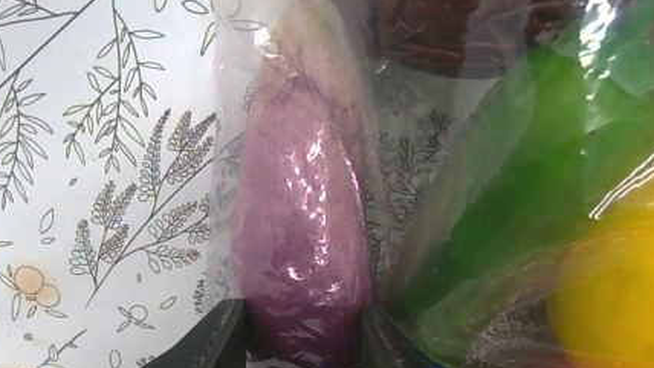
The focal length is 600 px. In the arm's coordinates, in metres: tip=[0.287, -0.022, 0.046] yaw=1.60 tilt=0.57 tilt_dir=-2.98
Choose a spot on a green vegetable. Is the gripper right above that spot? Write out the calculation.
Green vegetable: at (575, 116)
Going straight down, the gripper lands at: (301, 317)
Error right in the image ≈ 0.050 m
Error up in the image ≈ 0.054 m
Image right, in the arm's axes = (cos(yaw), sin(yaw)) = (cos(1.60), sin(1.60)) = (-0.029, 1.000)
Image up, in the arm's axes = (-sin(yaw), cos(yaw)) = (-1.000, -0.029)
Move = error right · image right + error up · image up = 0.050 · (-0.029, 1.000) + 0.054 · (-1.000, -0.029) = (-0.055, 0.048) m
Goal = tip + move = (0.287, -0.022) + (-0.055, 0.048) = (0.232, 0.026) m
Distance to move = √((-0.055)² + 0.048²) = 0.073 m
Lined up (within 0.02 m)? 0.073 ≥ 0.02, so no
